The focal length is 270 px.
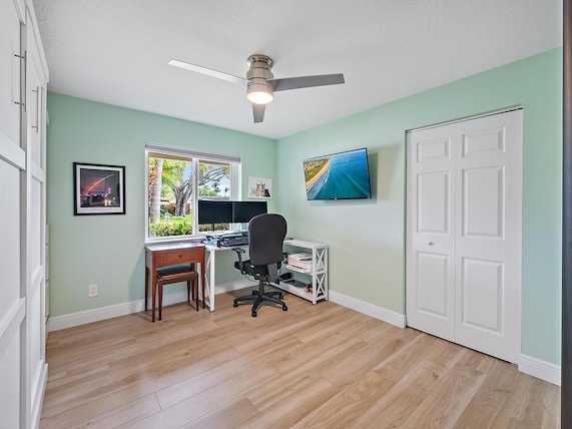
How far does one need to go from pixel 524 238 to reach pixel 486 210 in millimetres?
325

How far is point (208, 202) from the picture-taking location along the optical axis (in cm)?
348

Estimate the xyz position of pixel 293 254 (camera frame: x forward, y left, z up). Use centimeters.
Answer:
(391, -10, -57)

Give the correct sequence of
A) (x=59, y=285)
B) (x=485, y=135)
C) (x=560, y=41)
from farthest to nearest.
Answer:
(x=59, y=285) → (x=485, y=135) → (x=560, y=41)

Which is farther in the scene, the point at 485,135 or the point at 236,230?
the point at 236,230

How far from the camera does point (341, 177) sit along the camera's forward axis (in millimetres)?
3203

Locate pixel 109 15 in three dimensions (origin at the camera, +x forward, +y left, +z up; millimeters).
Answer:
(1581, 1026, 1158)

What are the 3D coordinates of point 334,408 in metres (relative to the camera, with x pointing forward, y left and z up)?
(1.66, -0.30, -1.20)

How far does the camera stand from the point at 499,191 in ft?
7.03

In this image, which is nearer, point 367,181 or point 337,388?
point 337,388

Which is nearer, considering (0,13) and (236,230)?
(0,13)

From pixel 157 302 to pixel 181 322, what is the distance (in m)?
0.61

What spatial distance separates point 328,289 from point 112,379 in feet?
7.90

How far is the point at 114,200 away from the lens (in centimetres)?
298

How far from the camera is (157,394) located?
1.79 m

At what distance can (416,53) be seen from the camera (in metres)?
1.92

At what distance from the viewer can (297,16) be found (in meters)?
1.57

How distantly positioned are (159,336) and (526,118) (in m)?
3.55

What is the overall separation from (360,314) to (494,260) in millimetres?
1457

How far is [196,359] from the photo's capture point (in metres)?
2.19

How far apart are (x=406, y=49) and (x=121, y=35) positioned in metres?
1.90

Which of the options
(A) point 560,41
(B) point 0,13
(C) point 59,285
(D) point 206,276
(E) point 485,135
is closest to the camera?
(B) point 0,13

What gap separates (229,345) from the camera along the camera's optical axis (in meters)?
2.40
